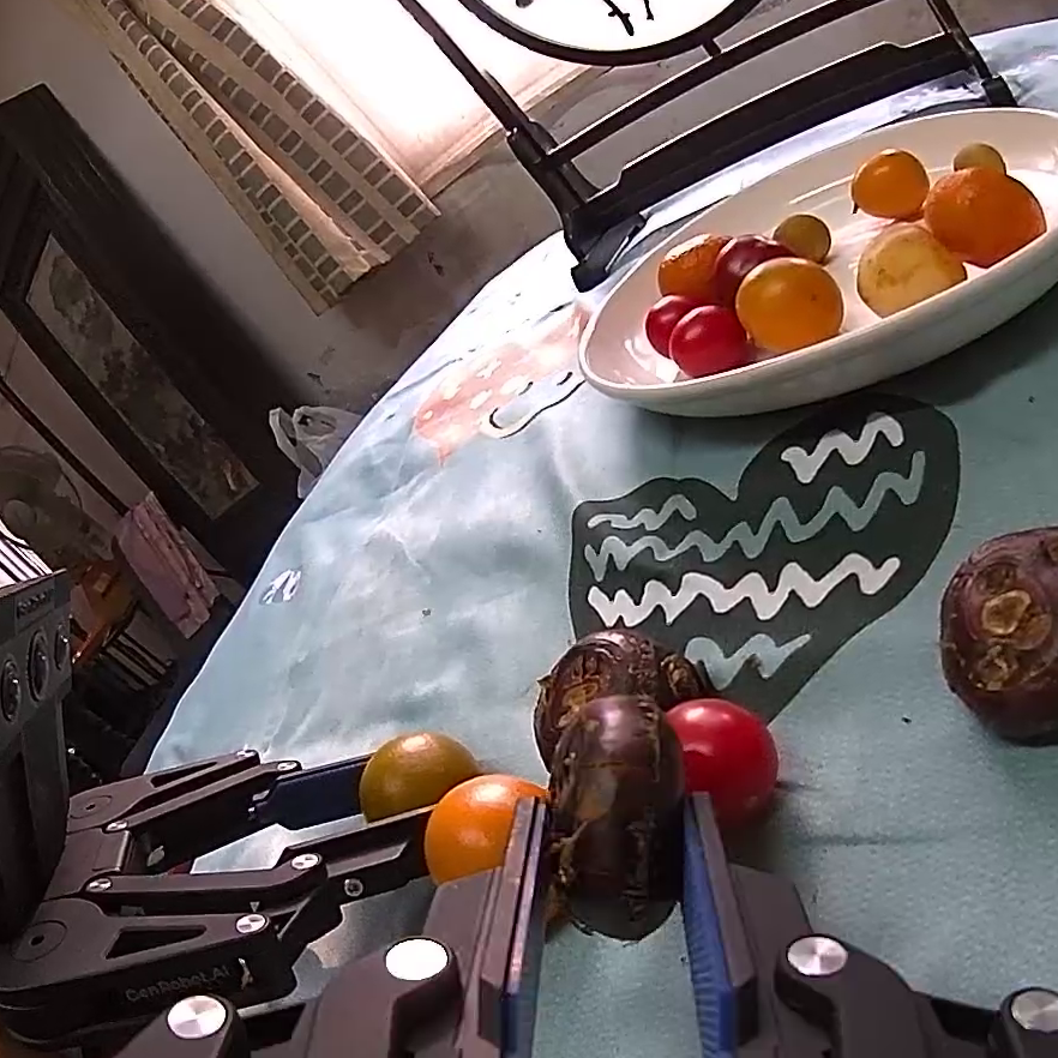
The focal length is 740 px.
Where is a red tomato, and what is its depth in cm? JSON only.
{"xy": [731, 756], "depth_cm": 15.2}
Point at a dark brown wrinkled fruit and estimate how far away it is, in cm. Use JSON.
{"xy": [1037, 614], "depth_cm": 12.3}
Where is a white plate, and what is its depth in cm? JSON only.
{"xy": [1057, 155], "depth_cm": 23.0}
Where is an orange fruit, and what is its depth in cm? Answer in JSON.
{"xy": [984, 214], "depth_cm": 19.7}
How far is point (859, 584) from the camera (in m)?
0.186
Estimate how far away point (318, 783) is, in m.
0.220
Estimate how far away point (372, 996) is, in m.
0.068
